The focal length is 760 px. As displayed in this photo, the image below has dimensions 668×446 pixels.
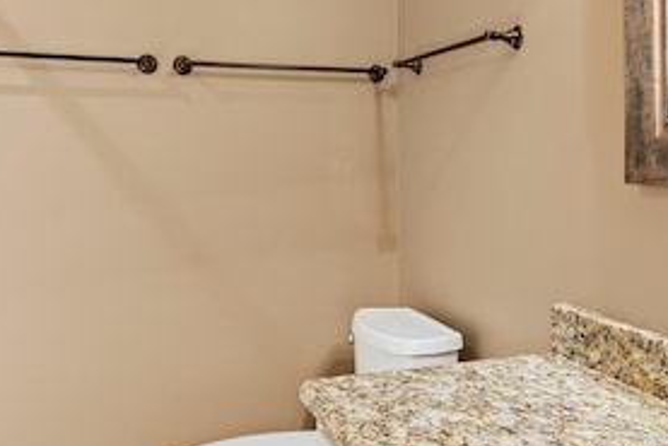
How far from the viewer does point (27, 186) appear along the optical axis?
2.24 metres

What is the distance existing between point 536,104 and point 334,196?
950 mm

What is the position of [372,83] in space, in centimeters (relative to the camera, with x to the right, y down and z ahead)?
(13, -47, 250)

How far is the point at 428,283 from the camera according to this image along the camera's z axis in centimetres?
232

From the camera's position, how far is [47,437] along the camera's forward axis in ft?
7.57

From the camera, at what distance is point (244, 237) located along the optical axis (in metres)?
2.42

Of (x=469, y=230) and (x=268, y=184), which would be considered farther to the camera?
(x=268, y=184)

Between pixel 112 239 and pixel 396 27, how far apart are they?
3.65 feet

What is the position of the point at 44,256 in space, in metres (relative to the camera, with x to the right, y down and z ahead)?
(-0.80, 0.08, 2.26)

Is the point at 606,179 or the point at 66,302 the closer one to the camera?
the point at 606,179

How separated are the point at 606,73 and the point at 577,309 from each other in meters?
0.48

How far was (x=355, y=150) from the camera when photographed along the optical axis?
2504 mm

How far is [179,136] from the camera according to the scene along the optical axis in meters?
2.35

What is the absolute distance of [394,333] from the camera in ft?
6.70

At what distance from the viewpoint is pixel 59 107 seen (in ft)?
7.40

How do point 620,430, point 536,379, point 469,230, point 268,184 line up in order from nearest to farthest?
point 620,430 → point 536,379 → point 469,230 → point 268,184

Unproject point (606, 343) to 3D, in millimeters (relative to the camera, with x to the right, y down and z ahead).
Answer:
(512, 223, 1411)

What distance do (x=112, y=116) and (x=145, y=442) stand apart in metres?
0.96

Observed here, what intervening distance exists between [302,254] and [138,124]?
0.64 m

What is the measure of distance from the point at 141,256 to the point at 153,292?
0.37 feet

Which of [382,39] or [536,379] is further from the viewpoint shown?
[382,39]

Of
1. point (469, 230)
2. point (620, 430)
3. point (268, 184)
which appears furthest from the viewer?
point (268, 184)

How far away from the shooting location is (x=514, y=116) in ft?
5.84
